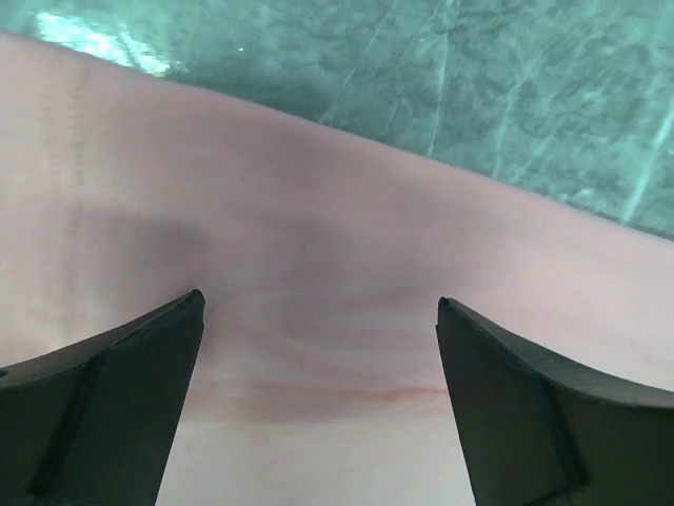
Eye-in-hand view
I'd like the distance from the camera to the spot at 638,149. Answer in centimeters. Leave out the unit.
19.7
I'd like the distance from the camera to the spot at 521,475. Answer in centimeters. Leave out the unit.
8.2
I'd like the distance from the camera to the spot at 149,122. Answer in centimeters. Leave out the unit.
13.7
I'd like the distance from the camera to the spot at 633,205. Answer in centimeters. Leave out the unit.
20.8
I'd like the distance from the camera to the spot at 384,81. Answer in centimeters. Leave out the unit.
15.4
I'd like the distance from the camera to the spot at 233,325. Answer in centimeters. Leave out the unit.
17.0
